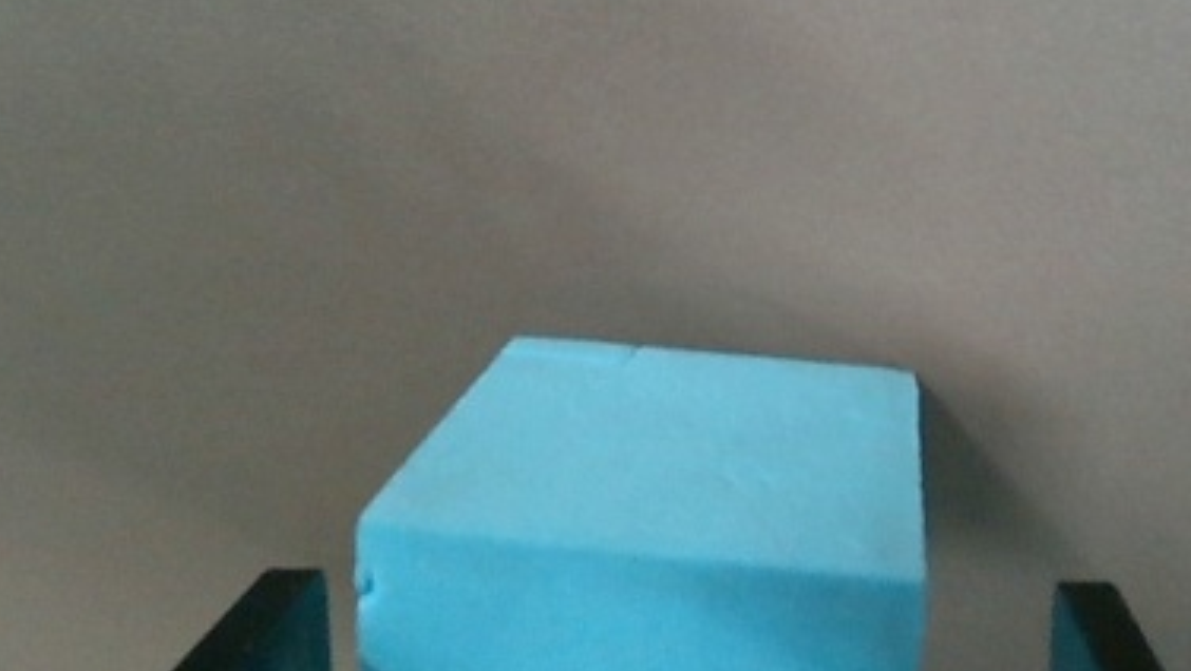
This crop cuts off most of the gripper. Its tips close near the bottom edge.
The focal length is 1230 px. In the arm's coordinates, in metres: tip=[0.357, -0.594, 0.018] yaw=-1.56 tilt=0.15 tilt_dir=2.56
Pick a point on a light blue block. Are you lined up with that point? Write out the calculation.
Light blue block: at (641, 656)
Where the gripper would land: (693, 642)
Gap right in the picture ≈ 0.001 m
Gap up in the picture ≈ 0.021 m
Picture right, in the arm's axes = (cos(yaw), sin(yaw)) = (cos(-1.56), sin(-1.56)) = (0.011, -1.000)
Picture up, in the arm's axes = (-sin(yaw), cos(yaw)) = (1.000, 0.011)
Move = gap right * picture right + gap up * picture up = 0.001 * (0.011, -1.000) + 0.021 * (1.000, 0.011) = (0.021, -0.001) m
New position = tip + move = (0.357, -0.594) + (0.021, -0.001) = (0.378, -0.595) m
Distance to move = sqrt(0.021^2 + (-0.001)^2) = 0.021 m
Lined up (within 0.02 m)? 0.021 >= 0.02, so no
